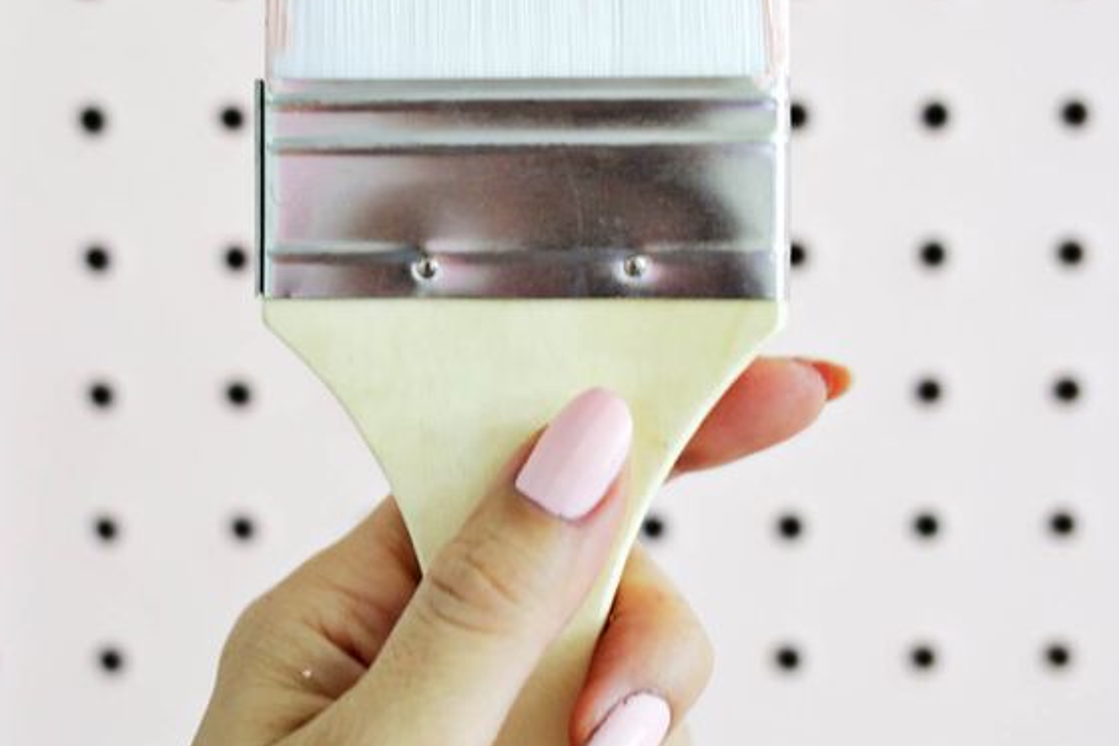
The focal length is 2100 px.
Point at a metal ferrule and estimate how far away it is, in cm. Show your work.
Position in the image: (524, 189)
Edges: (263, 189), (785, 189)
Size in the image = 785 − 263 = 522 px
Real size ≈ 7.7 cm
Depth = focal length × real size ÷ size in the image = 2100 × 7.7 ÷ 522 = 31.0 cm
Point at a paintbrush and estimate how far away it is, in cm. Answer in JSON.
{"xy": [524, 221], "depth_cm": 30.9}
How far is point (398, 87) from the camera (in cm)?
30.9
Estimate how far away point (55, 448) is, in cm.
43.1
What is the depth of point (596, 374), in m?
0.31
